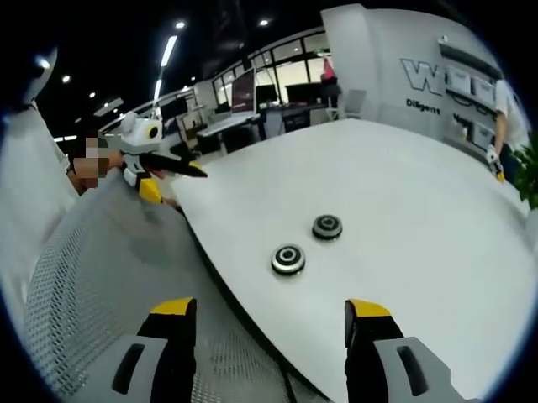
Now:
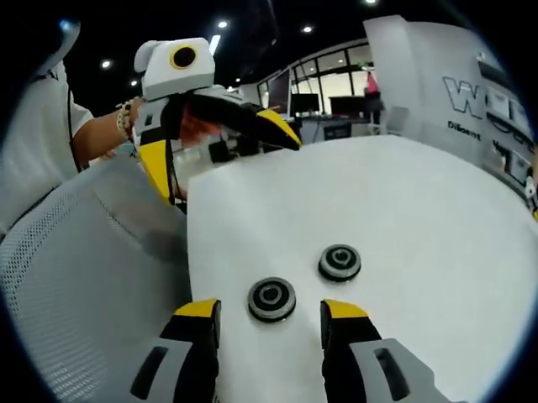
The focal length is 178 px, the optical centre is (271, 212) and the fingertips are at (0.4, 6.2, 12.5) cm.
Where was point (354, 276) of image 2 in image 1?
[339, 235]
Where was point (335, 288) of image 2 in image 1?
[327, 245]
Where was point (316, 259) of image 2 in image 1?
[310, 227]
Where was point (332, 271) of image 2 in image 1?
[323, 232]
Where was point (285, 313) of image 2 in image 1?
[300, 267]
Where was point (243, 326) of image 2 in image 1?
[270, 283]
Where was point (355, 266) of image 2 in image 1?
[338, 227]
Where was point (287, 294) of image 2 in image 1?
[298, 253]
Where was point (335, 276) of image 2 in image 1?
[326, 236]
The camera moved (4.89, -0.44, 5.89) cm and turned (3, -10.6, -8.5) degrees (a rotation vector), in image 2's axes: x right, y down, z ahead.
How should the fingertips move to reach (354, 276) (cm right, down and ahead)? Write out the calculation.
Match in image 1: (339, 235)
Lens distortion: too large to triangulate
Estimated depth ≈ 15.3 cm
Right of the camera ≈ 8.1 cm
Down from the camera ≈ 6.3 cm
From the fingertips = (right, down, depth) - fingertips = (8.1, 6.3, 15.3) - (0.4, 6.2, 12.5) = (7.7, 0.1, 2.8) cm
Between the fingers? no
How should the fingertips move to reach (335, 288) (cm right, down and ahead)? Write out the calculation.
Match in image 1: (327, 245)
Lens distortion: too large to triangulate
Estimated depth ≈ 15.6 cm
Right of the camera ≈ 6.4 cm
Down from the camera ≈ 7.5 cm
From the fingertips = (right, down, depth) - fingertips = (6.4, 7.5, 15.6) - (0.4, 6.2, 12.5) = (6.0, 1.3, 3.1) cm
Between the fingers? no
